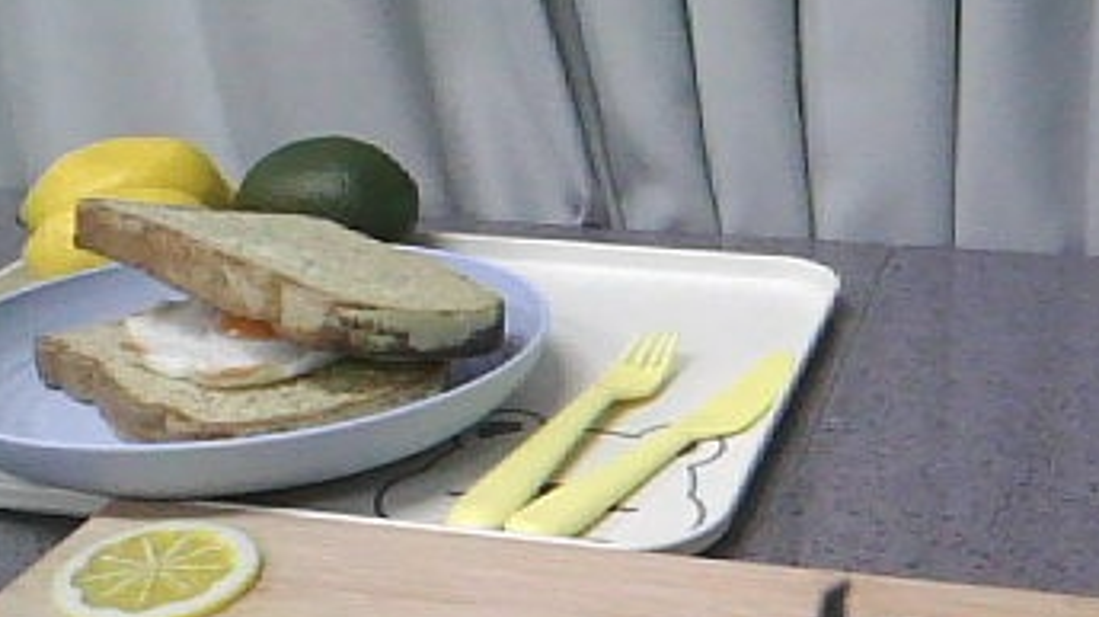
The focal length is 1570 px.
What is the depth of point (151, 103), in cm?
85.4
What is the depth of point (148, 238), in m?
0.574
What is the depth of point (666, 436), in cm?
57.8
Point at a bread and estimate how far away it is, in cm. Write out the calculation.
Position in the image: (340, 289)
Opposite edges: (87, 199), (493, 345)
Apparent span = √((493 − 87)² + (345 − 199)²) = 431 px
Actual span ≈ 16.2 cm
Distance from the camera = focal length × actual span ÷ apparent span = 1570 × 16.2 ÷ 431 = 59.0 cm
